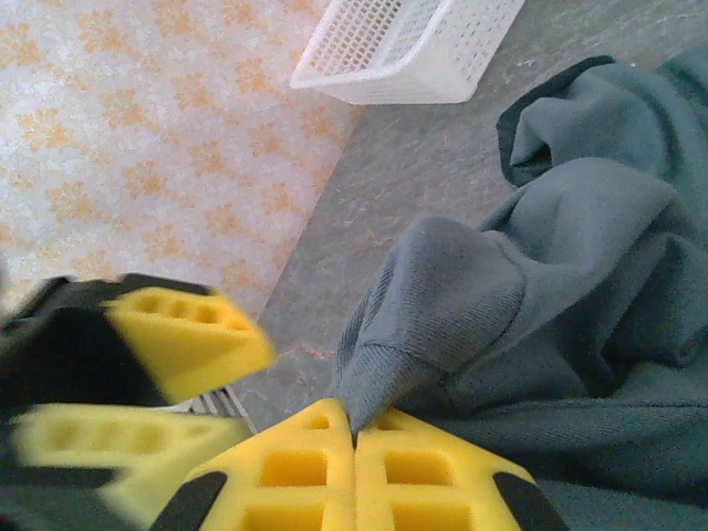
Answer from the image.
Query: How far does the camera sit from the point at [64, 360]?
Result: ~16.6 centimeters
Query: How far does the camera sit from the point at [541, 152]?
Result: ~31.1 centimeters
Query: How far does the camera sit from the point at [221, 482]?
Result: ~6.1 centimeters
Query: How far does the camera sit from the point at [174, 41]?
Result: ~58.9 centimeters
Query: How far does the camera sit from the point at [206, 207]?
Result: ~65.5 centimeters
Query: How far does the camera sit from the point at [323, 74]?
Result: ~67.3 centimeters
